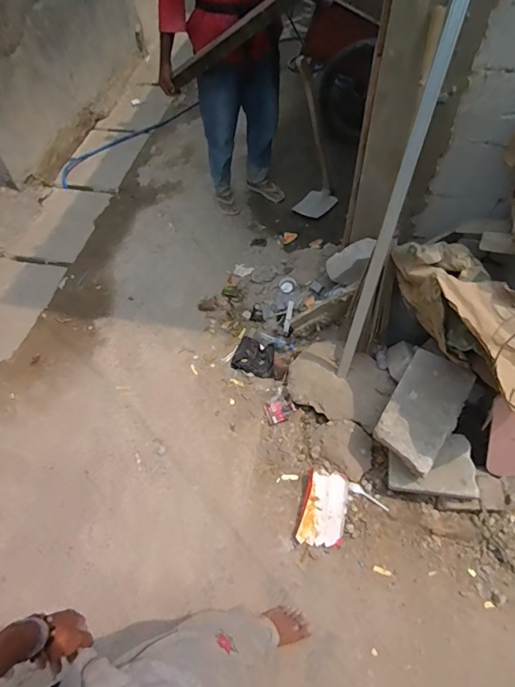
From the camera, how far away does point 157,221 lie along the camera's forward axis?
7.096 ft

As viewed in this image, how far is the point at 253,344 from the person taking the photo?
5.686 feet

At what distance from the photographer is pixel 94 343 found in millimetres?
1771

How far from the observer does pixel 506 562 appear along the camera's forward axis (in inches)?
51.43

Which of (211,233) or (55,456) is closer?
(55,456)

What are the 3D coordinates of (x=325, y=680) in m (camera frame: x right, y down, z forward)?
(0.189, 0.939, 1.179)

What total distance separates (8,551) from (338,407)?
117.6 cm

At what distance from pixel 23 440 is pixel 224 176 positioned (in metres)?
1.502

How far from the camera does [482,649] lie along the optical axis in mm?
1214

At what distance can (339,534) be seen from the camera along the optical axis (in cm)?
137.0

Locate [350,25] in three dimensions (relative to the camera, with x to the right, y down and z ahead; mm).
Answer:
(458, -1565, 2080)

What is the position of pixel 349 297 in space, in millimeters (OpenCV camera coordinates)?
(341, -170, 1567)

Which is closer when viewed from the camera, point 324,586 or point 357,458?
point 324,586

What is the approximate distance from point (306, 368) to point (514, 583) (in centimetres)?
91.7

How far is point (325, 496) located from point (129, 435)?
72.7 cm

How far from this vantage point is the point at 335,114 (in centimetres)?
238.0

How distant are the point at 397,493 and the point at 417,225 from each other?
0.964m

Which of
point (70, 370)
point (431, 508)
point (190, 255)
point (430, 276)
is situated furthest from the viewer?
point (190, 255)

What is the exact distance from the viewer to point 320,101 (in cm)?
231.1

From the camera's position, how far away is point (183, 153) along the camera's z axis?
7.850ft

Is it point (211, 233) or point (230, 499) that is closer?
point (230, 499)

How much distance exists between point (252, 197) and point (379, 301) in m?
1.028

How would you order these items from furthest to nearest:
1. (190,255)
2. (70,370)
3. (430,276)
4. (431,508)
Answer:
1. (190,255)
2. (70,370)
3. (431,508)
4. (430,276)
